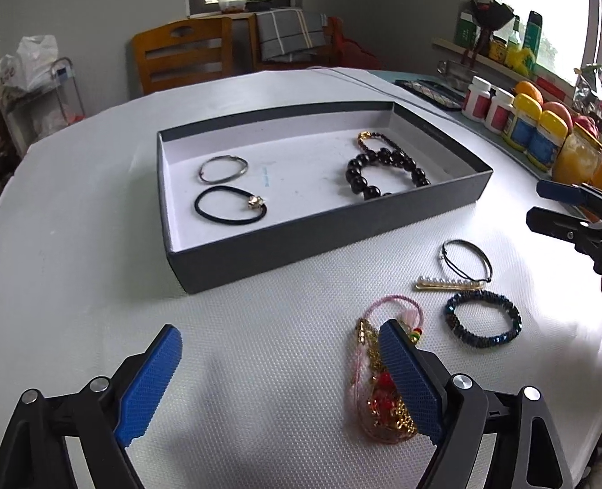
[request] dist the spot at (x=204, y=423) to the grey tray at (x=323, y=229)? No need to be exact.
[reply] 130 millimeters
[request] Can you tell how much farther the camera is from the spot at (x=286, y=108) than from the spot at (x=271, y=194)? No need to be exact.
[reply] 46 millimeters
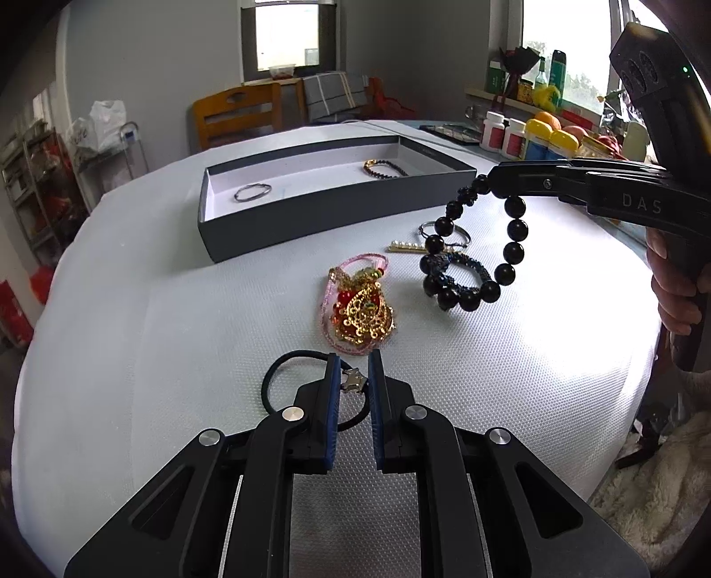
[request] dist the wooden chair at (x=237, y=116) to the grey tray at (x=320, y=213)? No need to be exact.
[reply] 1184 millimeters
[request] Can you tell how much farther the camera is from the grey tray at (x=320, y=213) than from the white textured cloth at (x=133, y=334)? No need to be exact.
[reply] 71 millimeters
